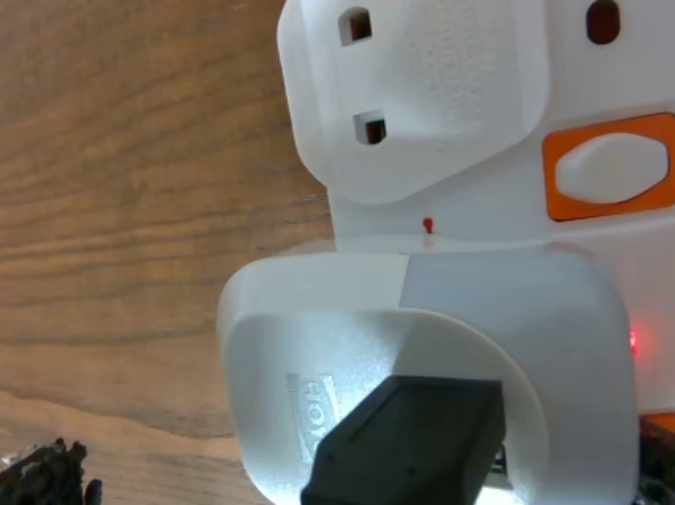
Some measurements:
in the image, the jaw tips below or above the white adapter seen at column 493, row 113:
below
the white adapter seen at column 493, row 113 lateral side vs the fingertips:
right
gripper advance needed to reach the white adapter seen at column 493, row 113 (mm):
22
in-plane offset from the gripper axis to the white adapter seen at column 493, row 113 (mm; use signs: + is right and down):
31, -61
